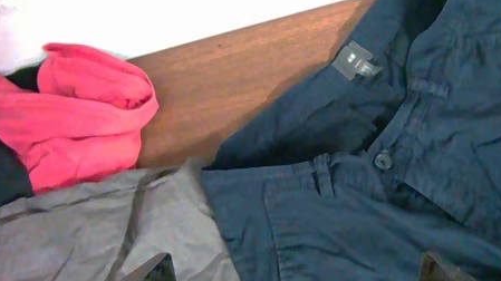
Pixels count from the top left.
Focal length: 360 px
> From the camera's view, which way would the button at (382, 161) have to be slid to move it toward the gripper, left or right?
Left
> If arms enter from the left and right edges of the photo and the nearer arm always does the grasp, should the right arm take the navy cloth at (471, 155)?
Yes
> To get the grey garment at (35, 254) out of the picture by the shortest sideways route, do I slide it right or left?
Left
> To bring the grey garment at (35, 254) to the middle of the view, should the viewport pan left or right?
Left
